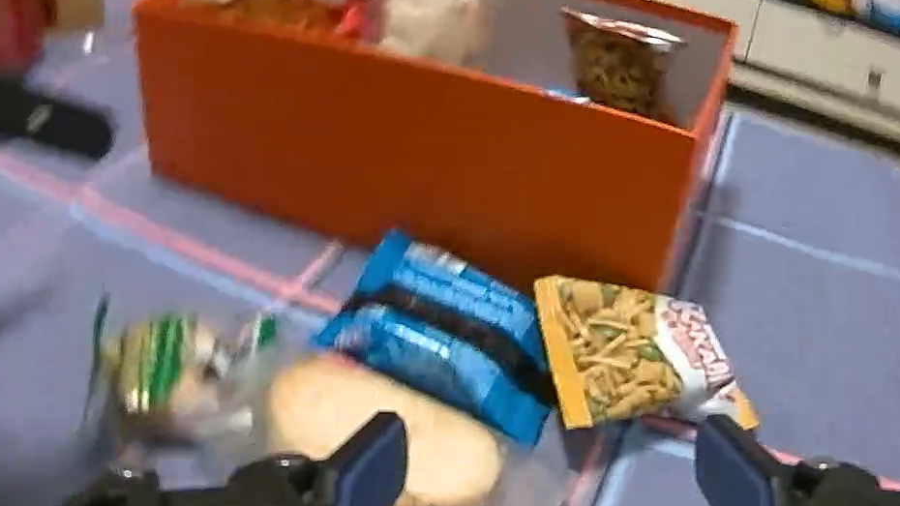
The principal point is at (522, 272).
in camera coordinates (x right, y down, z forward), what is the position of the green-striped packet? use centimeters. -> (-13.9, 4.0, 22.9)
